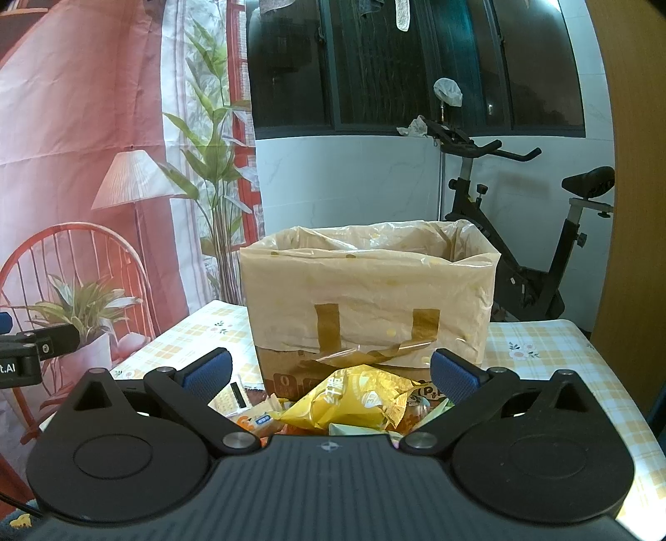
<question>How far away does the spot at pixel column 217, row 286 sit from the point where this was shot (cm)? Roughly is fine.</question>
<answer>87 centimeters</answer>
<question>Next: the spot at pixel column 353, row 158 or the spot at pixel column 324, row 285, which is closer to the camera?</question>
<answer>the spot at pixel column 324, row 285</answer>
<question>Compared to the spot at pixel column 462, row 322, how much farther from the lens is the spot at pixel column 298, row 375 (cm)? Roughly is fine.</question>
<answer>9 centimeters</answer>
